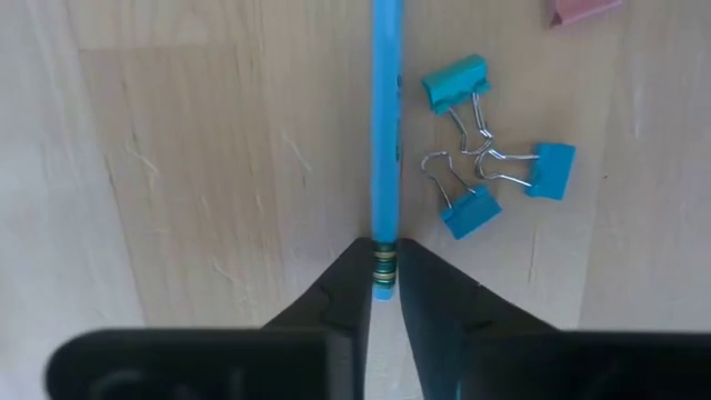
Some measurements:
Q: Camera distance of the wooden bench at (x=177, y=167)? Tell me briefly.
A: The wooden bench at (x=177, y=167) has a depth from the camera of 3.8 inches.
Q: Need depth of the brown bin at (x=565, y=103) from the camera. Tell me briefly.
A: I don't see the brown bin anywhere in the frame.
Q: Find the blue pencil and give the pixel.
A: (x=387, y=132)
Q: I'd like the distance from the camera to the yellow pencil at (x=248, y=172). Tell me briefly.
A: I can't find the yellow pencil in this picture.
